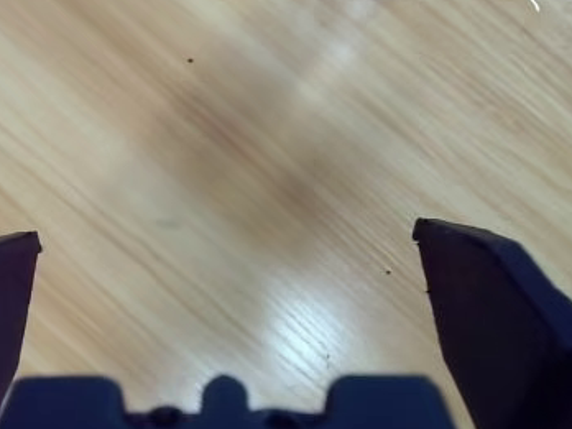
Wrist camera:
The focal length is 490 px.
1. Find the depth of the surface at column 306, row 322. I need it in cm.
It's roughly 27.2 centimeters from the lens.
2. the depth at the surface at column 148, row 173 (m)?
Somewhere near 0.271 meters.
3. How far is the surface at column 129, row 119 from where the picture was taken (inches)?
That's 10.7 inches.
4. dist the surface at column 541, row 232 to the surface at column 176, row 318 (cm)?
~20.5 centimeters
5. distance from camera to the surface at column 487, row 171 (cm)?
Maybe 28.5 centimeters.
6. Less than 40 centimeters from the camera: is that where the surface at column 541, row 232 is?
yes
